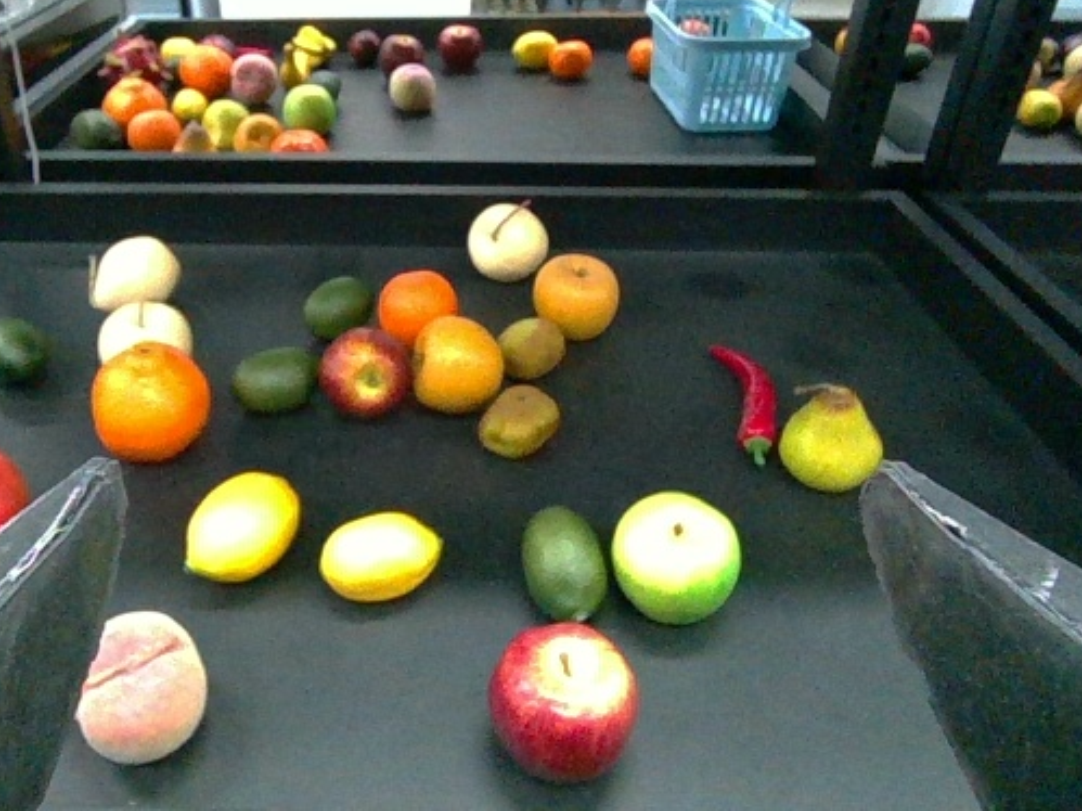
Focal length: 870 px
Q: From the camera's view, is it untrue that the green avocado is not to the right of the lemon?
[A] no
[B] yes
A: [B]
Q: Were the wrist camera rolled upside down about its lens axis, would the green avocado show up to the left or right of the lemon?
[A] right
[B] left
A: [B]
